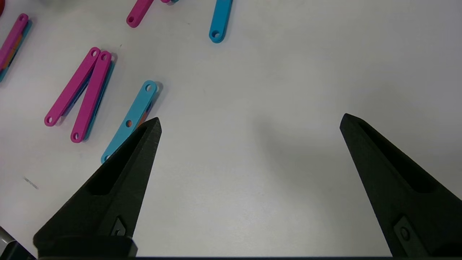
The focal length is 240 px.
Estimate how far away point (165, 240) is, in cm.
25.7
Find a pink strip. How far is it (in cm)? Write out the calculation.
Position in the image: (103, 62)
Opposite edges: (75, 142), (107, 51)
Apparent size = √((107 - 75)² + (142 - 51)²) = 96 px
Real size ≈ 12.8 cm
Depth = focal length · real size / apparent size = 240 · 12.8 / 96 = 32.0 cm
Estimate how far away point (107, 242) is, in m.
0.064
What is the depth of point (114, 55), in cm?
32.7
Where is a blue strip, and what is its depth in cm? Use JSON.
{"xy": [140, 107], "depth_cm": 28.5}
